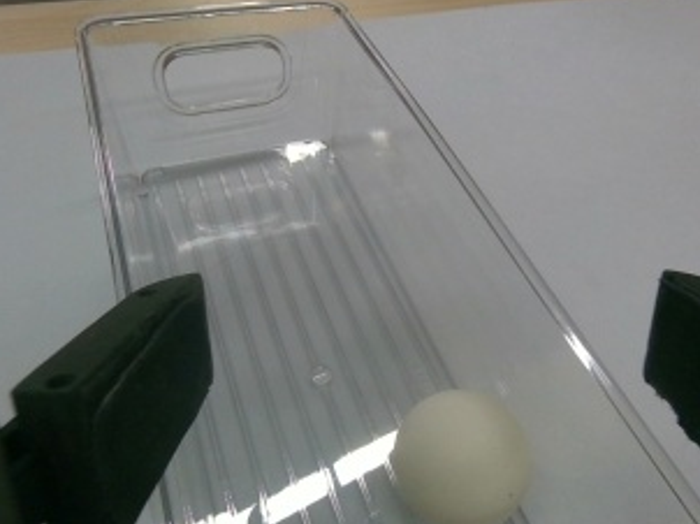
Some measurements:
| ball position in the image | (460,460) |
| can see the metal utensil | No. |
